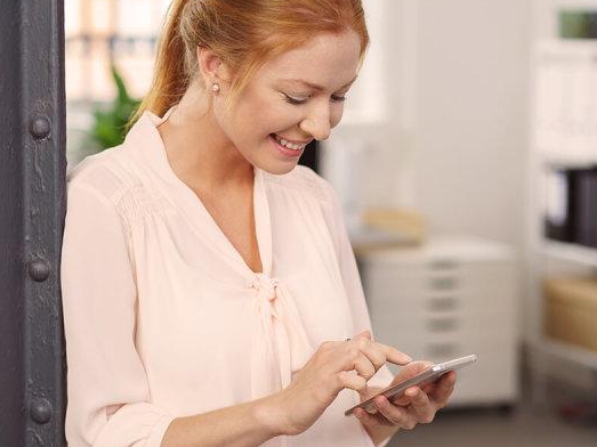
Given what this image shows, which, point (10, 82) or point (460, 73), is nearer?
point (10, 82)

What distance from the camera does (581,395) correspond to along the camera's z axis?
550cm

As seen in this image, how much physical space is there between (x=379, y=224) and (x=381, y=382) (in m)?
3.85

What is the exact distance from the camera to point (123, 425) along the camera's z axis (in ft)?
4.06

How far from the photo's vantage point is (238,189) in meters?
1.47

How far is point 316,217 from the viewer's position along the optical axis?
1.52 metres

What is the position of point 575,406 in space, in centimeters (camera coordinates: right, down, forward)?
(106, 70, 513)

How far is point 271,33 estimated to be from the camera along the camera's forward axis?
1320mm

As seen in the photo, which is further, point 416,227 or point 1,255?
point 416,227

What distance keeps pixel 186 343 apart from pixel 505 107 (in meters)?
4.74

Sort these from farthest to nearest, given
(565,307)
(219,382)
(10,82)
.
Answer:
(565,307) > (219,382) > (10,82)

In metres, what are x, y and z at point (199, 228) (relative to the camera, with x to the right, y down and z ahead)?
(-0.10, 0.01, 1.37)

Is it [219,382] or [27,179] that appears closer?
[27,179]

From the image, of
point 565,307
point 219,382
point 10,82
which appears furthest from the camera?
point 565,307

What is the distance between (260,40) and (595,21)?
12.5ft

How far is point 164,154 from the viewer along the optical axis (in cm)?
141

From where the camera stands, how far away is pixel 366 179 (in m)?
5.77

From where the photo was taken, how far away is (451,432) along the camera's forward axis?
5005 mm

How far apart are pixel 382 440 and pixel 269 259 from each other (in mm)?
254

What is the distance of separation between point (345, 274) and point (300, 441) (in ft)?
0.74

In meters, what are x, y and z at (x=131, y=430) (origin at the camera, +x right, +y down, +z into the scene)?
(-0.15, 0.19, 1.24)

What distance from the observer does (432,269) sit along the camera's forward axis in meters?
5.04

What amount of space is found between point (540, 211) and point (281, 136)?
13.1ft
